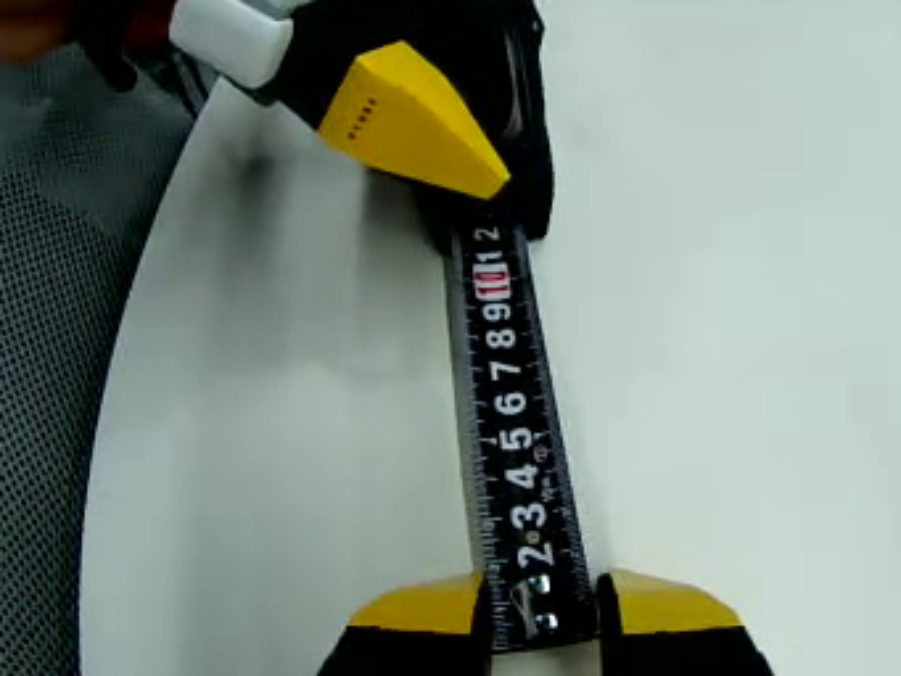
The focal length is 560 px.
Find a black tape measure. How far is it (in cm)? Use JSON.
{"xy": [527, 537], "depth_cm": 12.0}
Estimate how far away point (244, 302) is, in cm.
18.4
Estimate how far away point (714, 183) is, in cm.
19.4
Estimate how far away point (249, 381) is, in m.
0.17
